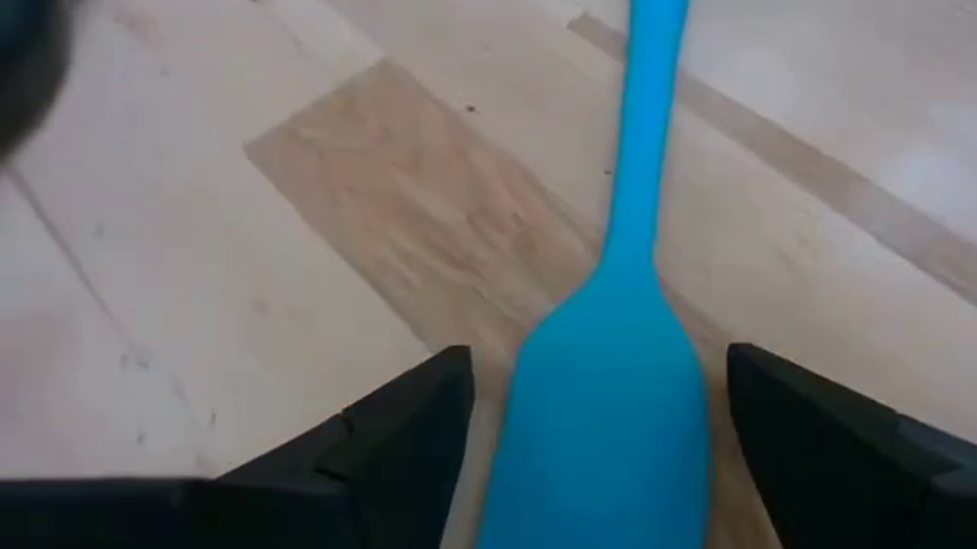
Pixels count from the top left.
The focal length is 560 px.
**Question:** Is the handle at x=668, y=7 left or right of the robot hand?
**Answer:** Right!

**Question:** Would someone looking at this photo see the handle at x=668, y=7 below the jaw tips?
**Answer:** No.

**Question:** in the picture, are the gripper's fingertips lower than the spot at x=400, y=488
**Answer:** No.

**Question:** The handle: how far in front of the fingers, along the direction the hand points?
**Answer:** Looks like 0.070 m.

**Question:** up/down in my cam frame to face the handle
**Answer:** Up.

